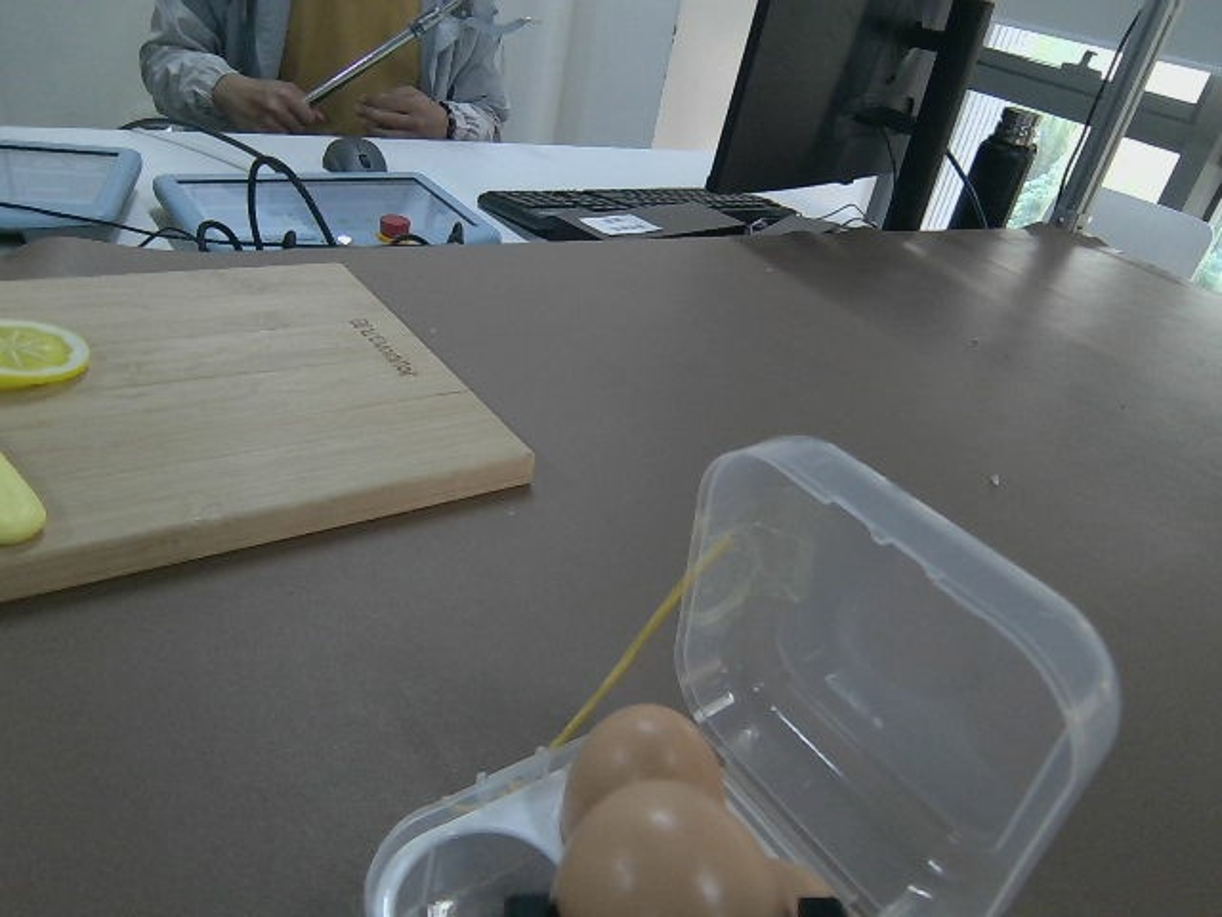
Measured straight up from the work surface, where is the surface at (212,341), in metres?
Its height is 0.016m.
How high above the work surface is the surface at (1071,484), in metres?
Its height is 0.000m.
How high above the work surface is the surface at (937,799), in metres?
It's 0.016m up.
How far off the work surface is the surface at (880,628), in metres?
It's 0.063m up.
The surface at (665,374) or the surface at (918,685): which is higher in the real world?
It's the surface at (918,685).
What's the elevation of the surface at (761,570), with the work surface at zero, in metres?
Its height is 0.067m.
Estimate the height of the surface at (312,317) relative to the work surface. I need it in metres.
Its height is 0.015m.
